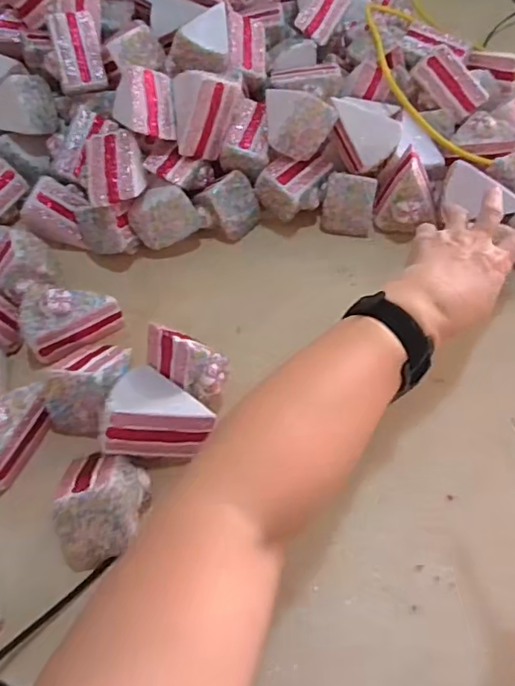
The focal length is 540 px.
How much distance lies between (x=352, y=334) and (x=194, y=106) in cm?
33.4

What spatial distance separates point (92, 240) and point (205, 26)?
0.951 ft

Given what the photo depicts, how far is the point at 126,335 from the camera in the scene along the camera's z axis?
0.570 m

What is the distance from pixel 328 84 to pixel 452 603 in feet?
1.817

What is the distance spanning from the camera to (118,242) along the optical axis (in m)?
0.568

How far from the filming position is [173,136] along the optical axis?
566 mm

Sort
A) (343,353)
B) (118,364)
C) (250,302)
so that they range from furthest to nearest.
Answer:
(250,302)
(118,364)
(343,353)

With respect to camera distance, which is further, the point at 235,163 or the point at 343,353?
the point at 235,163

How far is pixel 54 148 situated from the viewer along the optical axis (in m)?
0.608

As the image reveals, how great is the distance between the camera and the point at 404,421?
1.605ft

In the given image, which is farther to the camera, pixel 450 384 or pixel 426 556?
pixel 450 384

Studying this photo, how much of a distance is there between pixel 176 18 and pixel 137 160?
0.247 m

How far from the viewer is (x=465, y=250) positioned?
417mm

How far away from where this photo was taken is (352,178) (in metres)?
0.564

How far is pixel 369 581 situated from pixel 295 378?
19.7 cm

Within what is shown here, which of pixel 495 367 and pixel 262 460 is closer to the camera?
pixel 262 460

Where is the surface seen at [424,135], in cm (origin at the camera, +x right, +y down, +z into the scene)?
(19.3, -24.1, 59.6)

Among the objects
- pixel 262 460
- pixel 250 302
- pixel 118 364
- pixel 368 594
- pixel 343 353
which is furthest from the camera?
pixel 250 302

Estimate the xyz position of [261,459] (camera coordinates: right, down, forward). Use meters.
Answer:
(0.003, 0.056, 0.283)

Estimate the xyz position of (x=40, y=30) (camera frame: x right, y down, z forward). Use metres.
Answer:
(-0.277, -0.401, 0.654)

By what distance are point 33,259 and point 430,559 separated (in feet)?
1.485

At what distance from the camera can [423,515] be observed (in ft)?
1.481

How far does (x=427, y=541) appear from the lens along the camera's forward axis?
44.1 cm
